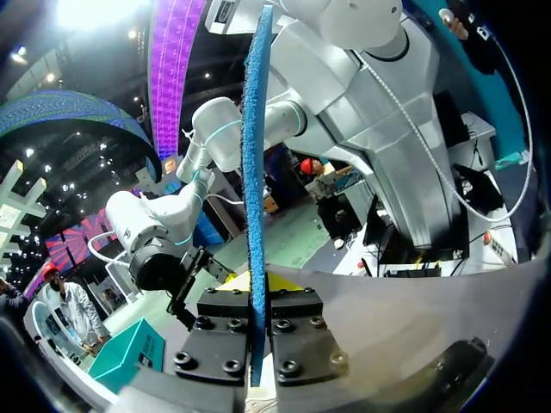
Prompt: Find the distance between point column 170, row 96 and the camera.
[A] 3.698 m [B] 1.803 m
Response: A

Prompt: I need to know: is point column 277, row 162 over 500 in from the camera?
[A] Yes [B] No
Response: B

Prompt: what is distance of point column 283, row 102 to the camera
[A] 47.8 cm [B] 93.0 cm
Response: A

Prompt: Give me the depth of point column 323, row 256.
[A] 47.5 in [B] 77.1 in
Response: B

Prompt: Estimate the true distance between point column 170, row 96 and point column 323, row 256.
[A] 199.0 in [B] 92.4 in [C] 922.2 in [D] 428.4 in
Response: A

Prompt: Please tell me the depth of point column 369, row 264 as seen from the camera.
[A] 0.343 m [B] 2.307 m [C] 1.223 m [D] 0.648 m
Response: D

